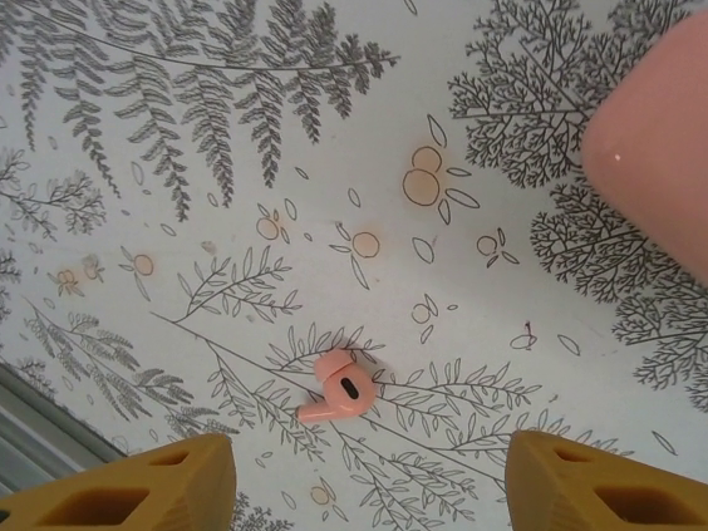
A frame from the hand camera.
(1) What is the current distance between the fingertips and the pink box seen at column 699, row 153? Use centimeters. Use a full sentence.
Solution: Measured at the fingertips, my distance to the pink box seen at column 699, row 153 is 8.8 cm.
(2) Give the distance from the end effector fingertips to the loose earbud seen at column 338, row 386. Use centimeters. Use a full sentence.
Solution: The distance separating the loose earbud seen at column 338, row 386 from the fingertips is 5.9 cm.
